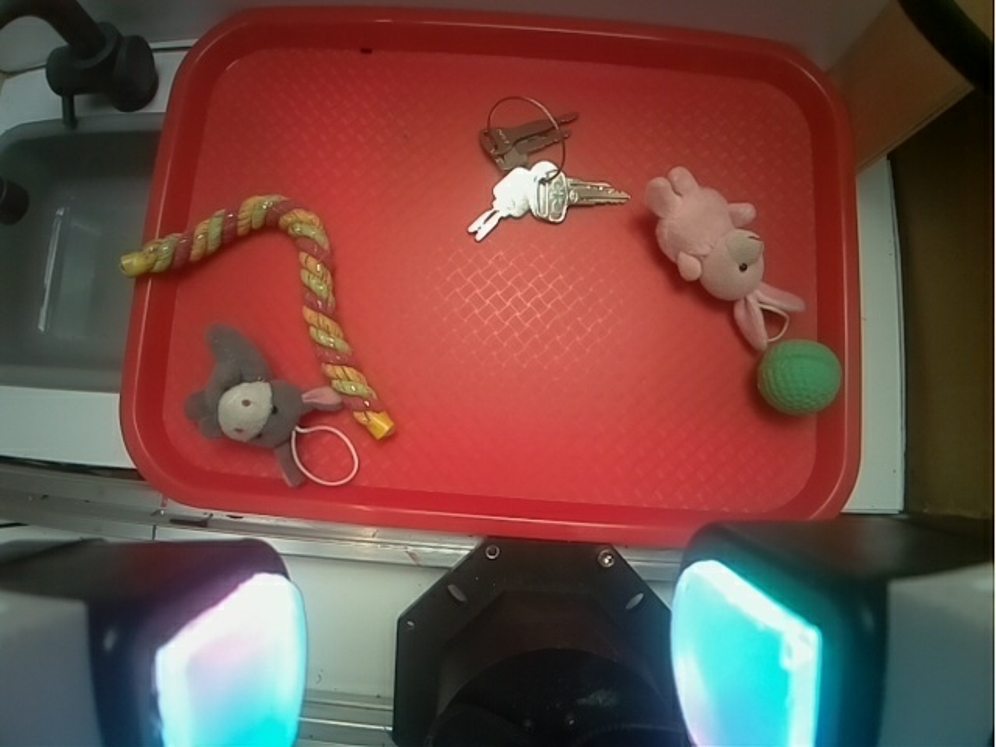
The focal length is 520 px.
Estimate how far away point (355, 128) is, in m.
0.31
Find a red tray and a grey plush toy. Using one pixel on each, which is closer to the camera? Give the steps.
Red tray: pixel (467, 469), depth ≈ 28.5 cm
Grey plush toy: pixel (241, 405), depth ≈ 25.0 cm
Comparison: 25.0 < 28.5
Closer: grey plush toy
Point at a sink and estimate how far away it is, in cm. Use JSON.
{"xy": [55, 248], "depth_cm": 31.3}
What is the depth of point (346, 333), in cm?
29.3
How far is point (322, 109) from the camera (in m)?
0.31
